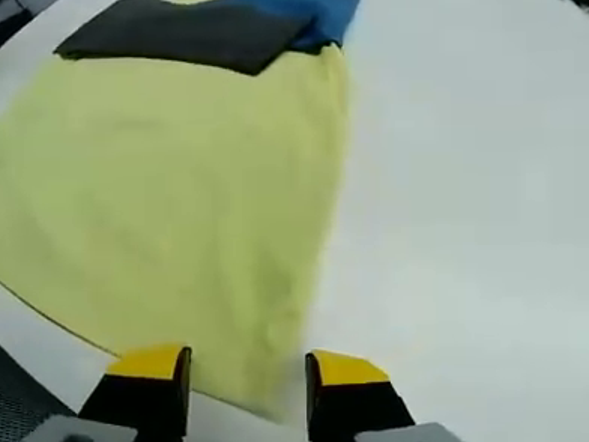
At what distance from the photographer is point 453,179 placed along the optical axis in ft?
0.54

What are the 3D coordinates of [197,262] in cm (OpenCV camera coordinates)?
(-4.5, 2.0, 14.4)

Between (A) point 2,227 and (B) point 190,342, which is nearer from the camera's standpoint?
(B) point 190,342

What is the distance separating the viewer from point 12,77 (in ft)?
0.89

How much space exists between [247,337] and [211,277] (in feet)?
0.11

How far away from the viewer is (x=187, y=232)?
0.15 meters

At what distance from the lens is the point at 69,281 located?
137 mm

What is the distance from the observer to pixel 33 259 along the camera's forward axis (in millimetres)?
143

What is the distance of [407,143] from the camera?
0.586ft

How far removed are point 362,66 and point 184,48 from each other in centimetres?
15.3

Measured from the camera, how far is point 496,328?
12.5 cm

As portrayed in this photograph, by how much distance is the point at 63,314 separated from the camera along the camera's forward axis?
0.420 feet

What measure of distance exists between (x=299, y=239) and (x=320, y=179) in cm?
3.7

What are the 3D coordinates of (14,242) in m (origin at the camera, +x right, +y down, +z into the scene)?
(-0.182, 0.017, 0.148)

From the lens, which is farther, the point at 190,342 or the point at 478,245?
the point at 478,245

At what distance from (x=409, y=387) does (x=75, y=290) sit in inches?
6.61

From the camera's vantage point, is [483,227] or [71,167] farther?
[71,167]

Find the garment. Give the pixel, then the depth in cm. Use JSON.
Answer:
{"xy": [163, 176], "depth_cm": 17.0}
